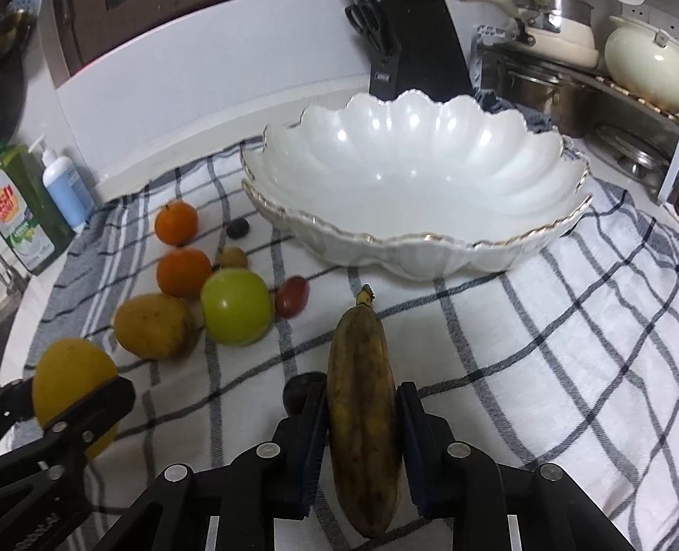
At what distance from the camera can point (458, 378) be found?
6.25 inches

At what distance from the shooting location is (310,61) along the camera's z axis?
17.04 inches

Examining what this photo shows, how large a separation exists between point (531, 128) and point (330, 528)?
52.7cm

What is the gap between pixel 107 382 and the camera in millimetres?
106

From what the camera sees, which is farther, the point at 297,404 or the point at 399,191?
the point at 399,191

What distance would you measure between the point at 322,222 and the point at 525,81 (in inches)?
18.67

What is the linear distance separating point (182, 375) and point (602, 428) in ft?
0.887

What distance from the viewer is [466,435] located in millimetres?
136

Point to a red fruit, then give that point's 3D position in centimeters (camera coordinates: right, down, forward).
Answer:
[292,295], at (-3.1, 1.3, 20.1)

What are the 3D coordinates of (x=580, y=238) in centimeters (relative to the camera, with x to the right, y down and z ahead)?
(21.2, -3.9, 21.7)

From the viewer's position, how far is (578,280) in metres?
0.191

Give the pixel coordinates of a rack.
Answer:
(637, 101)

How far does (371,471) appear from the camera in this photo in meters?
0.083

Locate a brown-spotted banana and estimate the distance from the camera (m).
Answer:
[364, 407], 0.096 m

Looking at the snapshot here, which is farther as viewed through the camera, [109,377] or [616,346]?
[616,346]

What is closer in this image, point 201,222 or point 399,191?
point 399,191

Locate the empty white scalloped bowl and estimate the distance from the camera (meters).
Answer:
(408, 245), 0.138 meters

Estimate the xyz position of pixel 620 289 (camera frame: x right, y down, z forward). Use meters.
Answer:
(0.227, 0.004, 0.178)

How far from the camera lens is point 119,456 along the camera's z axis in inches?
5.73

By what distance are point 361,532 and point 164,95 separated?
0.566 m

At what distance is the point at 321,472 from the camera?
0.438 ft
